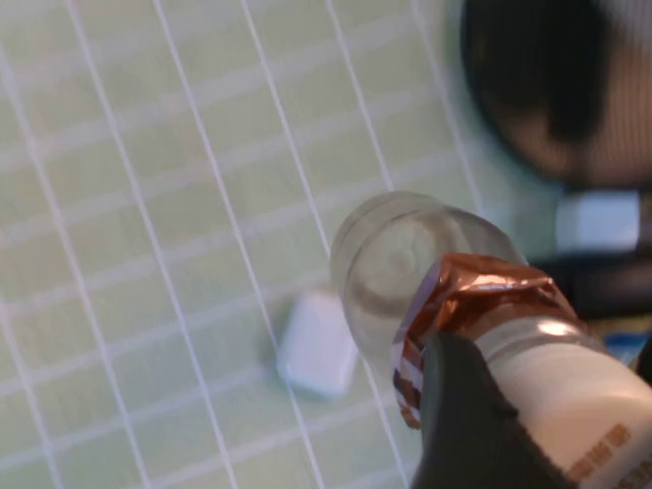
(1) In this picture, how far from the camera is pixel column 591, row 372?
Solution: Depth: 4.3 inches.
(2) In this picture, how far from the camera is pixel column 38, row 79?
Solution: Depth: 15.6 inches.
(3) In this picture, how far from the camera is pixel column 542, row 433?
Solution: Depth: 4.1 inches.
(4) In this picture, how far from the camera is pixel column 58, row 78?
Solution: Depth: 15.6 inches.
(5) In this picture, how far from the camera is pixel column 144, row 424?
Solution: Depth: 15.1 inches.
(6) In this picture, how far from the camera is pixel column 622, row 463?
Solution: Depth: 4.2 inches.
